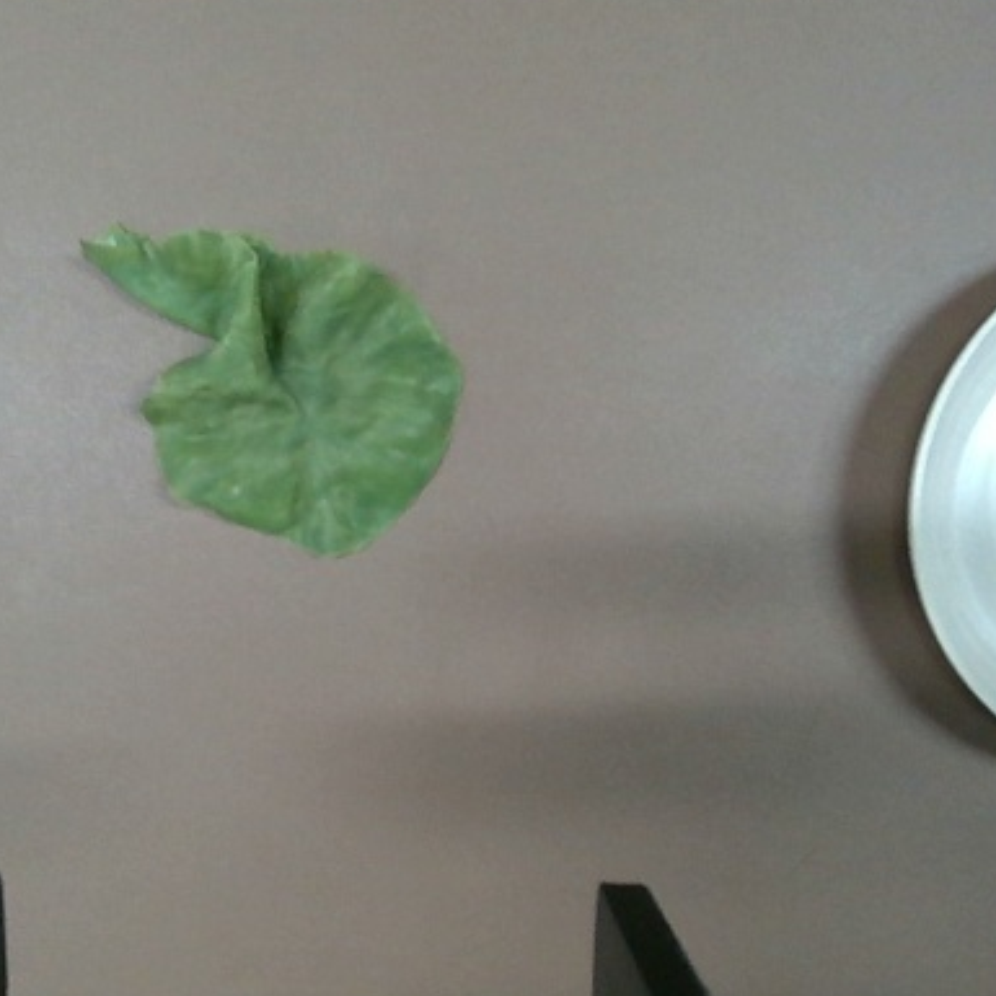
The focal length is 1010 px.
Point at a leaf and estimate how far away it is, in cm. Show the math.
Pixel: (296, 384)
Opposite edges: (233, 523), (284, 251)
Apparent size = √((284 − 233)² + (523 − 251)²) = 277 px
Physical size ≈ 10.1 cm
Depth = focal length × physical size ÷ apparent size = 1010 × 10.1 ÷ 277 = 36.8 cm
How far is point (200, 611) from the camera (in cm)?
37.5
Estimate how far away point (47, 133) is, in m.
0.362
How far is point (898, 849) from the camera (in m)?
0.382
